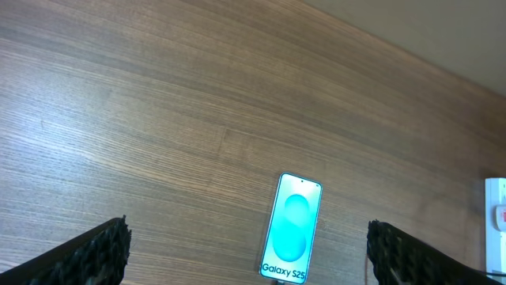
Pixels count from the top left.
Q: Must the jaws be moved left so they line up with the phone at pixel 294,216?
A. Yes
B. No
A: B. No
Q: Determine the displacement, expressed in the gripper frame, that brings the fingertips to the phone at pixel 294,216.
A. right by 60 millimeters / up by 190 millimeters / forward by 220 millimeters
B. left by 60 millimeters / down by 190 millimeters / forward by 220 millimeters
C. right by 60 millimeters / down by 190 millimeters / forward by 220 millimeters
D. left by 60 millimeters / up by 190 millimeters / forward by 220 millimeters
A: C. right by 60 millimeters / down by 190 millimeters / forward by 220 millimeters
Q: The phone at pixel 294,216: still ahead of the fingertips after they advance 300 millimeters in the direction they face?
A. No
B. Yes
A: A. No
